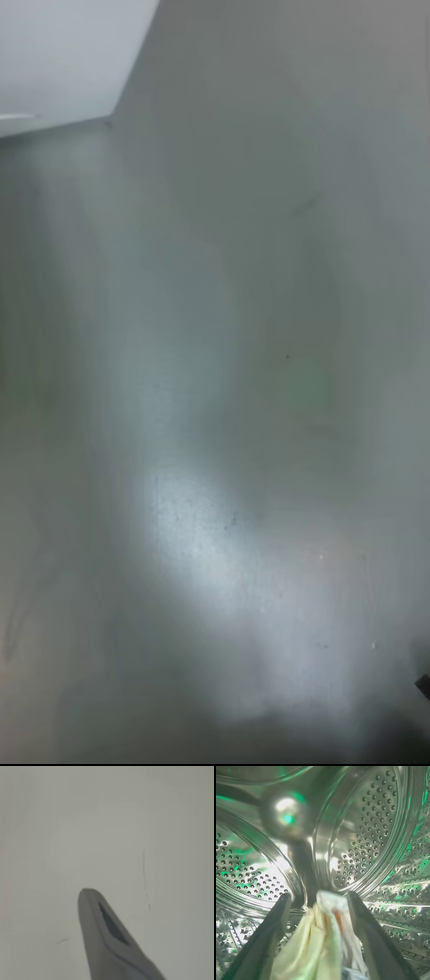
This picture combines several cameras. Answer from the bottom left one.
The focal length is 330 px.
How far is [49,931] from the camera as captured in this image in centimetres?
37.3

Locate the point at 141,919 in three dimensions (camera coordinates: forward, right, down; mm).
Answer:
(385, 34, 48)

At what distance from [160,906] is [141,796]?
0.502 feet

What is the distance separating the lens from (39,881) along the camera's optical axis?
399mm

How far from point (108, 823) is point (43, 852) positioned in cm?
9.1

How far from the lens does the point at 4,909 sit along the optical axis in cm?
38.1

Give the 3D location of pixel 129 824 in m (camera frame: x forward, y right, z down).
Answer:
(0.441, 0.026, -0.062)

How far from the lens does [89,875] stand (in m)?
0.406

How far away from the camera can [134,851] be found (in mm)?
423

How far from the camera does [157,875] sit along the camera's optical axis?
0.409 metres

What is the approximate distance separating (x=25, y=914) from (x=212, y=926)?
19.1cm

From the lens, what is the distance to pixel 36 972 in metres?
0.352

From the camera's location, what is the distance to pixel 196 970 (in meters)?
0.363

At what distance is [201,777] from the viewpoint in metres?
0.479

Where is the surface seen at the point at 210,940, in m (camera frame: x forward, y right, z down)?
(0.378, 0.097, 0.065)
